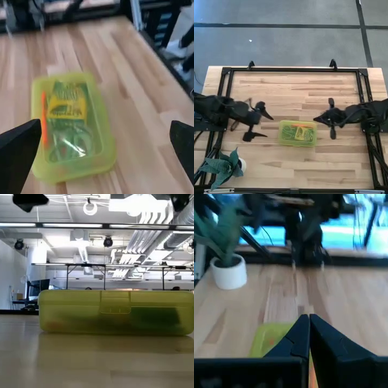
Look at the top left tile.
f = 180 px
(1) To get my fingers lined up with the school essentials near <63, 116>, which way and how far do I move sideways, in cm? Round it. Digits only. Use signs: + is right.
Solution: -7
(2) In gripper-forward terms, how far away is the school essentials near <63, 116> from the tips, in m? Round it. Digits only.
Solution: 0.20
